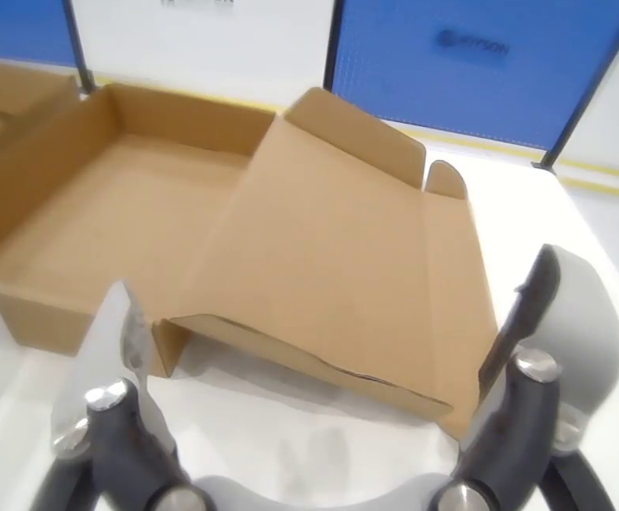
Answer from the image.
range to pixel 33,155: 0.38 m
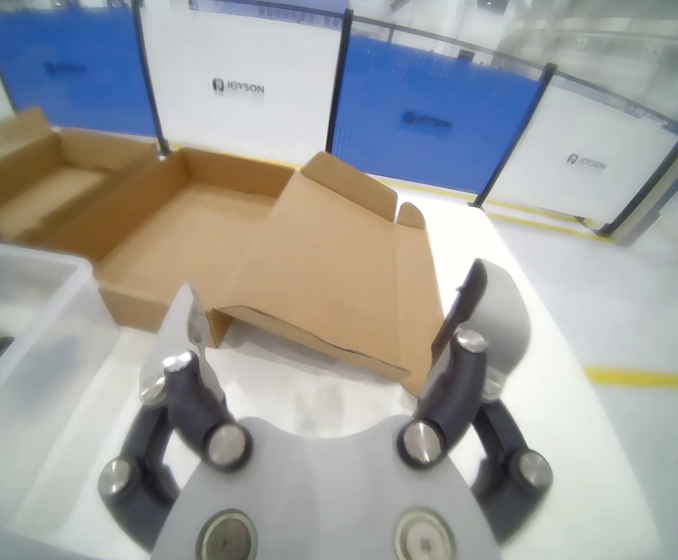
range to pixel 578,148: 2.17 m
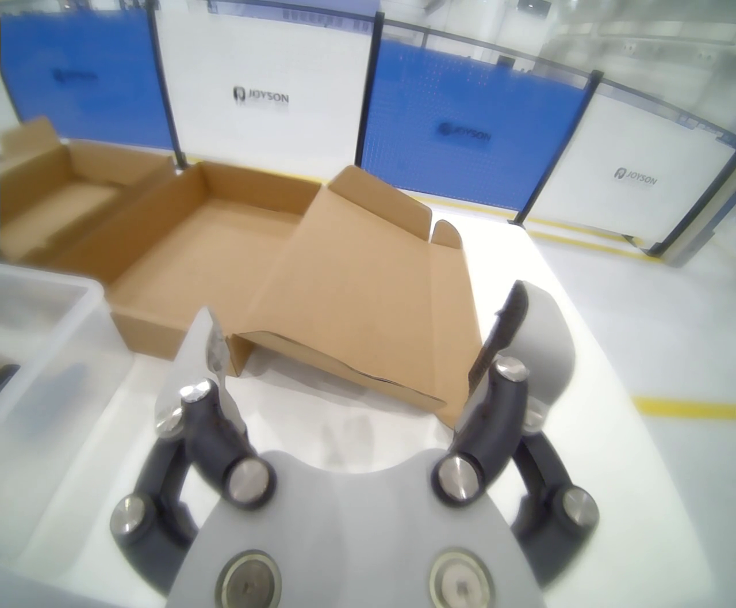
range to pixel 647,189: 2.31 m
